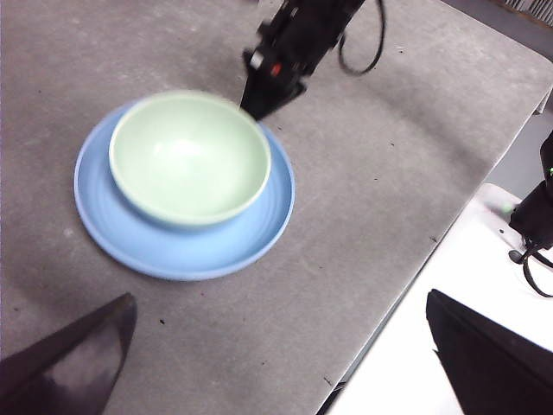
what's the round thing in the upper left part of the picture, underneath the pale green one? it's a blue plate.
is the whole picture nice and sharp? no, it's a bit soft and the dark shapes near the bottom corners are blurry.
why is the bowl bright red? it isn't red, it's pale green
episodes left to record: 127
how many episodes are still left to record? 127 episodes
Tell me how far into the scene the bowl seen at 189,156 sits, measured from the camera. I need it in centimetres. 44.5 centimeters
